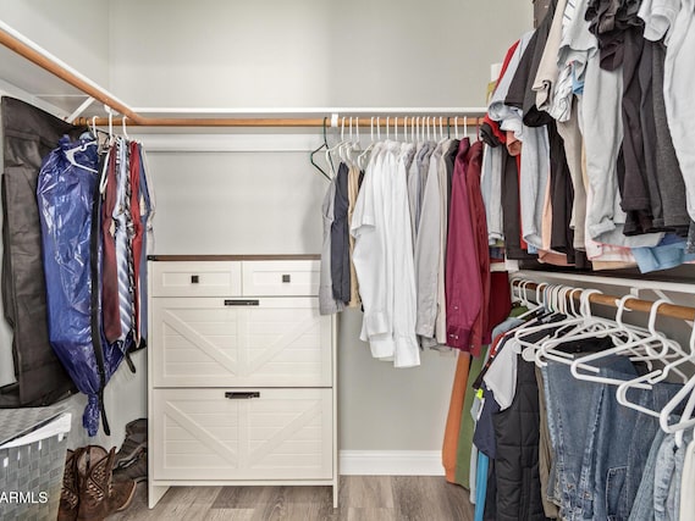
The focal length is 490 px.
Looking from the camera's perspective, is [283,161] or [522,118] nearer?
[522,118]

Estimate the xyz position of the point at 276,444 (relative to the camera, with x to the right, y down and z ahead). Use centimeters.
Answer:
(-32, 84, 223)

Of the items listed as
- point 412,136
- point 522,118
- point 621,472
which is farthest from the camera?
point 412,136

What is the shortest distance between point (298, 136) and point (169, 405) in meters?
1.48

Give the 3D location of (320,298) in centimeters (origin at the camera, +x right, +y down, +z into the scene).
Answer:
(-11, 16, 203)

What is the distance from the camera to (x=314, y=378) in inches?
88.0

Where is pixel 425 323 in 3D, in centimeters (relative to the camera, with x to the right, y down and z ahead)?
(30, 24, 185)

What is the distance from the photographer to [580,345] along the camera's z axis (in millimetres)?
1395

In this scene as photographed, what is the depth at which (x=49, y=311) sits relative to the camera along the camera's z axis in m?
1.83

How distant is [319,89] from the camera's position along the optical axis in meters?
2.65

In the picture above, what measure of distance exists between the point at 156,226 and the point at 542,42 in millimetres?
2129

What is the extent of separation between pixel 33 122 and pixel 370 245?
1314 millimetres

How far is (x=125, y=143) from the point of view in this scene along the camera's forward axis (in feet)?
6.66

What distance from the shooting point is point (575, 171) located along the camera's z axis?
3.70 ft

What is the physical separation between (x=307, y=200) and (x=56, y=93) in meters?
1.22

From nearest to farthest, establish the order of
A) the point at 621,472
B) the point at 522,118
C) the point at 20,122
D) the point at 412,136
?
1. the point at 621,472
2. the point at 522,118
3. the point at 20,122
4. the point at 412,136

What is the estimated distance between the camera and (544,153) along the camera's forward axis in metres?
1.38

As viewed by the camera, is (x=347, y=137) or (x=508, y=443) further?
(x=347, y=137)

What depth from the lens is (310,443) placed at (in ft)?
7.33

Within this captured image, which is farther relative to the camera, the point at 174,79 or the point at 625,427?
the point at 174,79

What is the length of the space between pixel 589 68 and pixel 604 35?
0.24 ft

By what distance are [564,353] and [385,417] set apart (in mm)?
1531

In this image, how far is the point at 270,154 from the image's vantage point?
2631mm
